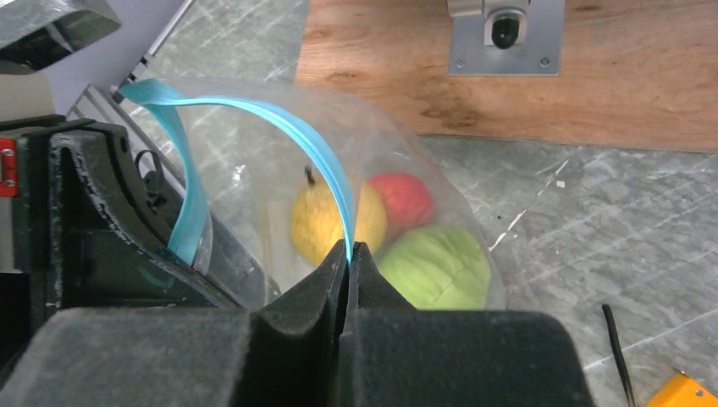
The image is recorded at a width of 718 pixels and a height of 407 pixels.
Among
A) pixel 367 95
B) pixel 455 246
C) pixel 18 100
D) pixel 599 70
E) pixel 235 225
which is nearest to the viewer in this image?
pixel 18 100

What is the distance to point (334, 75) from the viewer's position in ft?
1.319

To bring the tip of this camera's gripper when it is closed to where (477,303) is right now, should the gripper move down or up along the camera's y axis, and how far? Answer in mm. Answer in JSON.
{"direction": "down", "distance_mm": 57}

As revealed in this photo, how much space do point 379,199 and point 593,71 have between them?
0.742 feet

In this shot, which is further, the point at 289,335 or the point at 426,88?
the point at 426,88

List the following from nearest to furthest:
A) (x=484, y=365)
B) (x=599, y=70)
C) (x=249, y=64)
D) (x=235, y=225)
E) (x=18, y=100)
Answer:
(x=484, y=365) < (x=18, y=100) < (x=599, y=70) < (x=235, y=225) < (x=249, y=64)

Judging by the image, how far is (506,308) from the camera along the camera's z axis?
1.062ft

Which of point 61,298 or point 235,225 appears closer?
point 61,298

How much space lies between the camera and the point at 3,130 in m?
0.126

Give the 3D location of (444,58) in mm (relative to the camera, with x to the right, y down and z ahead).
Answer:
(78, -143, 366)

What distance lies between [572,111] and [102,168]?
0.345 metres

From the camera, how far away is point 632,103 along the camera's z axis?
310mm

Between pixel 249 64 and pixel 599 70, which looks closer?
pixel 599 70

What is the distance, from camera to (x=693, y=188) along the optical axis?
0.296 metres

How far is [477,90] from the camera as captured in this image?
351 mm

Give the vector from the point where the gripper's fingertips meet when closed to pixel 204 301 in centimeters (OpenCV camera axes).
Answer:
(-7.4, 3.0, 3.1)

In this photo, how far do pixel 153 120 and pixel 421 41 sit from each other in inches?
14.46

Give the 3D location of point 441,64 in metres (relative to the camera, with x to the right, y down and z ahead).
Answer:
(0.076, -0.137, 0.366)

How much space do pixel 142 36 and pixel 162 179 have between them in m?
0.238

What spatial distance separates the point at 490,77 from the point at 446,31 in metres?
0.068

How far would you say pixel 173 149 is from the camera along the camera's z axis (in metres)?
0.474

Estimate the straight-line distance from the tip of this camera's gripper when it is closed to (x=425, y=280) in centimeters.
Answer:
12.3

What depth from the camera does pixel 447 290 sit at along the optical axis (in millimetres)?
259

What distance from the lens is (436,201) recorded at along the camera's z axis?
322mm

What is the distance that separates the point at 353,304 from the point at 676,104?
35.4 centimetres

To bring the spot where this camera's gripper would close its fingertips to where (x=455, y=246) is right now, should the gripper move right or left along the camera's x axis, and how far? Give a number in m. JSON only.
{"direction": "right", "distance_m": 0.074}

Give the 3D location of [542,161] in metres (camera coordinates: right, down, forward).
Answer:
(0.162, -0.037, 0.335)
